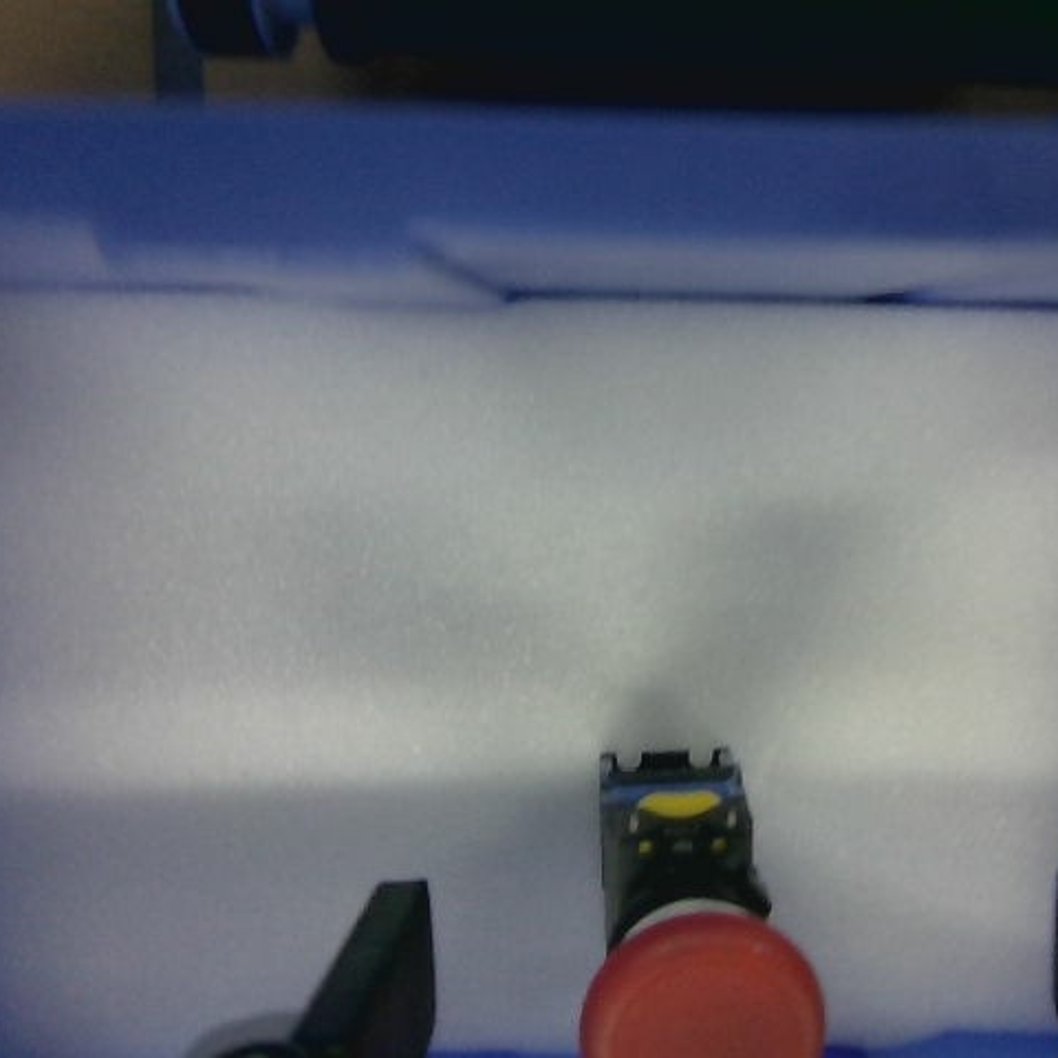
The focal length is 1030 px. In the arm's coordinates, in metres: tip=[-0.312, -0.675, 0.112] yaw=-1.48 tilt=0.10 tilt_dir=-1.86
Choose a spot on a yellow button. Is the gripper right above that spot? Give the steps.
Yellow button: pixel (693, 803)
Going straight down, the gripper lands at: (704, 800)
Offset right in the picture ≈ -0.002 m
Offset up in the picture ≈ -0.001 m
Picture right, in the arm's axes = (cos(yaw), sin(yaw)) = (cos(-1.48), sin(-1.48)) = (0.091, -0.996)
Picture up, in the arm's axes = (-sin(yaw), cos(yaw)) = (0.996, 0.091)
Move = offset right × picture right + offset up × picture up = -0.002 × (0.091, -0.996) + (-0.001) × (0.996, 0.091) = (-0.001, 0.002) m
Target = tip + move = (-0.312, -0.675) + (-0.001, 0.002) = (-0.313, -0.673) m
Length of the move = √((-0.001)² + 0.002²) = 0.002 m
Lined up (within 0.02 m)? 0.002 < 0.02, so yes
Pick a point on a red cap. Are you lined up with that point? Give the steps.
Red cap: pixel (704, 986)
Going straight down, the gripper lands at: (704, 800)
Offset right in the picture ≈ -0.005 m
Offset up in the picture ≈ -0.016 m
Picture right, in the arm's axes = (cos(yaw), sin(yaw)) = (cos(-1.48), sin(-1.48)) = (0.091, -0.996)
Picture up, in the arm's axes = (-sin(yaw), cos(yaw)) = (0.996, 0.091)
Move = offset right × picture right + offset up × picture up = -0.005 × (0.091, -0.996) + (-0.016) × (0.996, 0.091) = (-0.016, 0.004) m
Target = tip + move = (-0.312, -0.675) + (-0.016, 0.004) = (-0.328, -0.671) m
Length of the move = √((-0.016)² + 0.004²) = 0.016 m
Lined up (within 0.02 m)? 0.016 < 0.02, so yes
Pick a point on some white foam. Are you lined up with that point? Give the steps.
White foam: pixel (327, 585)
Going straight down, the gripper lands at: (704, 800)
Offset right in the picture ≈ -0.076 m
Offset up in the picture ≈ 0.038 m
Picture right, in the arm's axes = (cos(yaw), sin(yaw)) = (cos(-1.48), sin(-1.48)) = (0.091, -0.996)
Picture up, in the arm's axes = (-sin(yaw), cos(yaw)) = (0.996, 0.091)
Move = offset right × picture right + offset up × picture up = -0.076 × (0.091, -0.996) + 0.038 × (0.996, 0.091) = (0.031, 0.079) m
Target = tip + move = (-0.312, -0.675) + (0.031, 0.079) = (-0.281, -0.596) m
Length of the move = √(0.031² + 0.079²) = 0.085 m
Lined up (within 0.02 m)? 0.085 ≥ 0.02, so no
